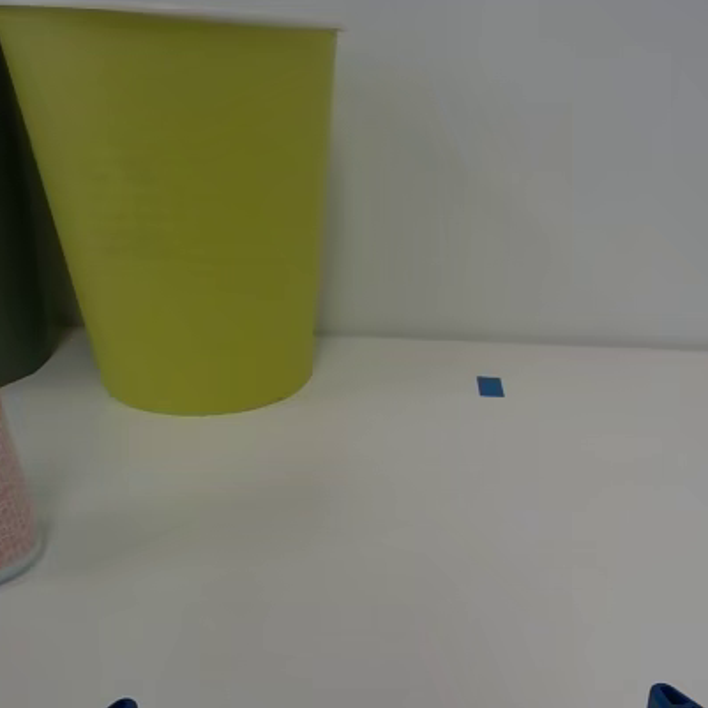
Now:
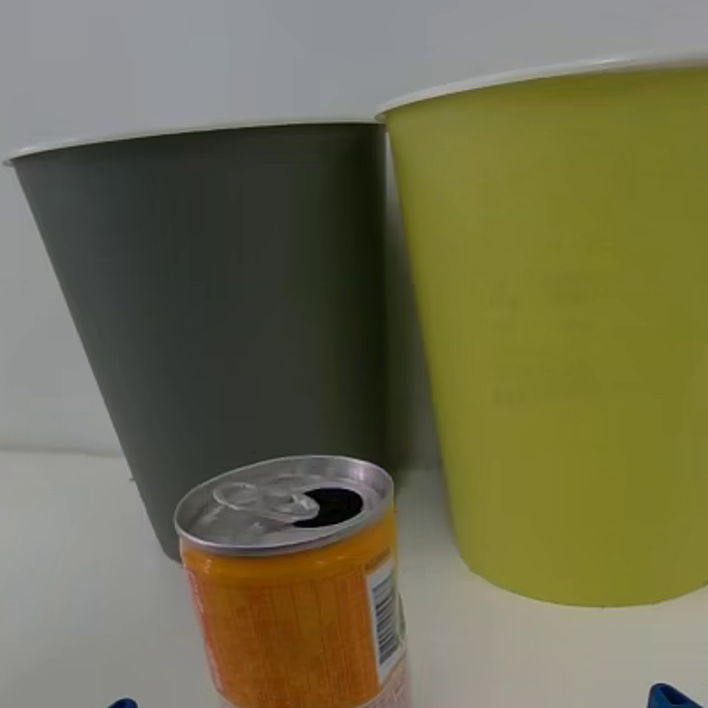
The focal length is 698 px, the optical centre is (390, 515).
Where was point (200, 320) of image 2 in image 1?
out of view
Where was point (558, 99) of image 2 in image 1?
[108, 29]
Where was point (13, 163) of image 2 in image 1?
out of view
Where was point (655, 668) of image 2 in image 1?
[226, 447]
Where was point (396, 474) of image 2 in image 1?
[62, 332]
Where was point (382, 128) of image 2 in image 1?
out of view
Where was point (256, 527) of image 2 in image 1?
out of view
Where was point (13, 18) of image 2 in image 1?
out of view
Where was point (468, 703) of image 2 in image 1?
[88, 473]
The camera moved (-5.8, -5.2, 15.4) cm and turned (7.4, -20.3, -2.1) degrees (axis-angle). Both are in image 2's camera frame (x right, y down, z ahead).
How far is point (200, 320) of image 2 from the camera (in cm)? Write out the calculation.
Same point in image 1: out of view, so can't triangulate
Depth ≈ 33.4 cm
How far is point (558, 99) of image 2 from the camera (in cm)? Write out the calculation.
Same point in image 1: (108, 29)
Lens distortion: too large to triangulate
Depth ≈ 23.3 cm
